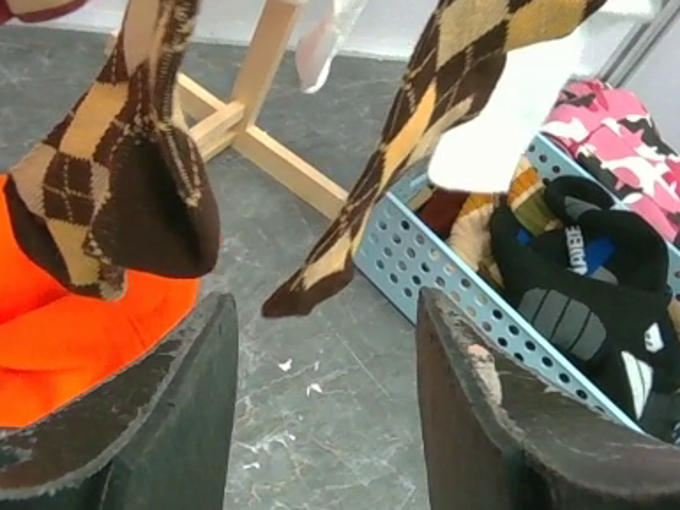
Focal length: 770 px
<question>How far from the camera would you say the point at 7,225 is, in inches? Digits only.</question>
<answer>17</answer>
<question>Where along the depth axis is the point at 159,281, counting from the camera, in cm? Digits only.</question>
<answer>50</answer>
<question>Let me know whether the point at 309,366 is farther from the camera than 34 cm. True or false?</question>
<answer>True</answer>
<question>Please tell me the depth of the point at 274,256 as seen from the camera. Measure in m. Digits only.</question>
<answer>0.57</answer>
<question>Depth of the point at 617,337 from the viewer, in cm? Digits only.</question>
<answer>51</answer>
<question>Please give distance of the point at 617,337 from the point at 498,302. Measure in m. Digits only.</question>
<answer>0.08</answer>
